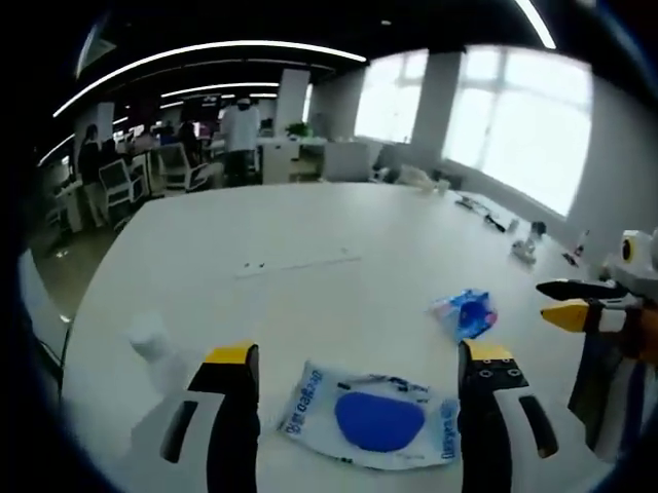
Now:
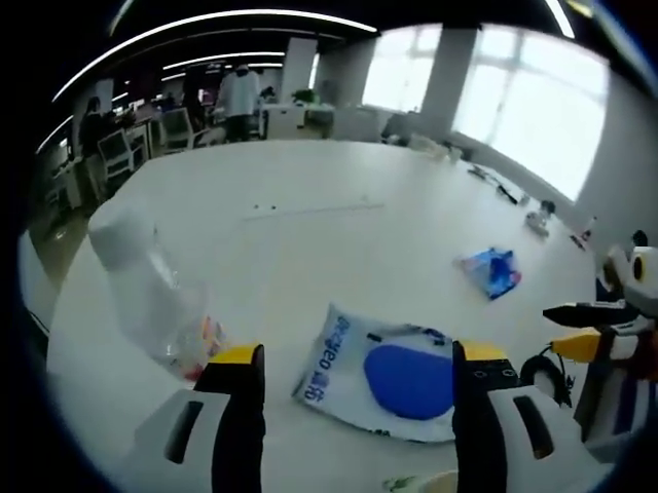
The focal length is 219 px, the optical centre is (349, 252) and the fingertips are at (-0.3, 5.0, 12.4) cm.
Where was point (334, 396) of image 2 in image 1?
[309, 432]
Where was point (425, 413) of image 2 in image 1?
[387, 446]
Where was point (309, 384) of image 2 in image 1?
[290, 422]
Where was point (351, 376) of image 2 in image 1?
[323, 417]
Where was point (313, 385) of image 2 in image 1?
[292, 423]
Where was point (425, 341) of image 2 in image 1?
[389, 388]
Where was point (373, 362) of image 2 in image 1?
[342, 406]
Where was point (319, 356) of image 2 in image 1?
[297, 402]
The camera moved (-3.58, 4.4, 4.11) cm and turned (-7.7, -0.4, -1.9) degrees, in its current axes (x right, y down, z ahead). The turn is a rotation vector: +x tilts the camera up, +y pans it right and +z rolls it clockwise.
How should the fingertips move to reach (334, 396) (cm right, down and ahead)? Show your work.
Same point in image 1: (309, 432)
Lens distortion: too large to triangulate
Estimated depth ~ 16.1 cm
Right of the camera ~ -1.3 cm
Down from the camera ~ 12.6 cm
From the fingertips = (right, down, depth) - fingertips = (-1.3, 12.6, 16.1) - (-0.3, 5.0, 12.4) = (-1.0, 7.6, 3.7) cm
Between the fingers? no
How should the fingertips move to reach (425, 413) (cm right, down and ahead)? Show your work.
Same point in image 1: (387, 446)
Lens distortion: too large to triangulate
Estimated depth ~ 15.3 cm
Right of the camera ~ 7.0 cm
Down from the camera ~ 14.9 cm
From the fingertips = (right, down, depth) - fingertips = (7.0, 14.9, 15.3) - (-0.3, 5.0, 12.4) = (7.3, 9.9, 2.9) cm
Between the fingers? no
